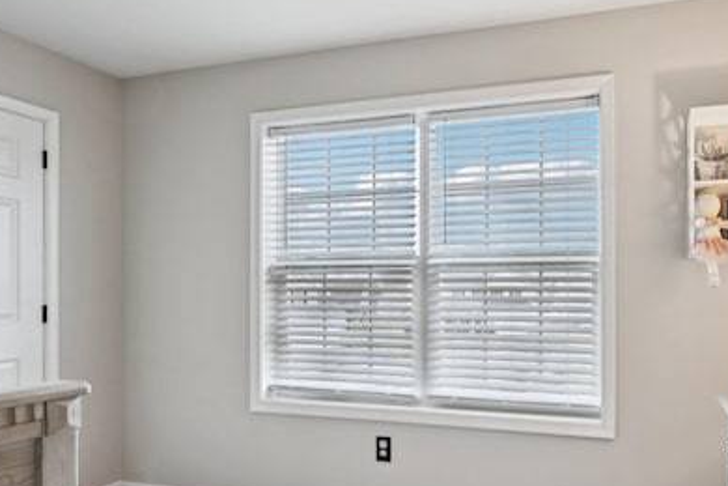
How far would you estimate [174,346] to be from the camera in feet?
12.7

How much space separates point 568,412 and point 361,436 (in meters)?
1.11

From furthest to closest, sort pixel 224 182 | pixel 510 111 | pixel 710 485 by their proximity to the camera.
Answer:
pixel 224 182 → pixel 510 111 → pixel 710 485

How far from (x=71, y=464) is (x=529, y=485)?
6.62 ft

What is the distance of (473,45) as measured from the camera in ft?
10.1

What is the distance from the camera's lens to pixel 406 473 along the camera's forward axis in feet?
10.3

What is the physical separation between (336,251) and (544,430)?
1456 millimetres

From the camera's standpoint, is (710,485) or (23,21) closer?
(710,485)

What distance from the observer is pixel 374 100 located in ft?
10.8

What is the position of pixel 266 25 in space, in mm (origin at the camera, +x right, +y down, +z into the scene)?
(-474, -1090, 3184)

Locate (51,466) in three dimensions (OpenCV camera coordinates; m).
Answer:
(-0.77, 0.56, 1.64)

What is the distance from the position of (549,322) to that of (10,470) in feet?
7.11

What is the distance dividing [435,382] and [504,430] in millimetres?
437

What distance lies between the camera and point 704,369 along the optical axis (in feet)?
8.29

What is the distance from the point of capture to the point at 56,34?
3436 millimetres

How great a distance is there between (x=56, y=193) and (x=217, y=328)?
3.74ft

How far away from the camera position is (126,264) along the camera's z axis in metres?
4.05

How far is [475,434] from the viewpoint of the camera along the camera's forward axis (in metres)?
2.99

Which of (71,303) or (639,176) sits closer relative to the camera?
(639,176)

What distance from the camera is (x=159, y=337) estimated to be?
12.8 feet

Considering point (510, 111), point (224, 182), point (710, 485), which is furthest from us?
point (224, 182)

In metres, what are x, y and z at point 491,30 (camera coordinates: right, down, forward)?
(0.65, -1.07, 3.03)

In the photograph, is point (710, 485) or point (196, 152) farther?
point (196, 152)
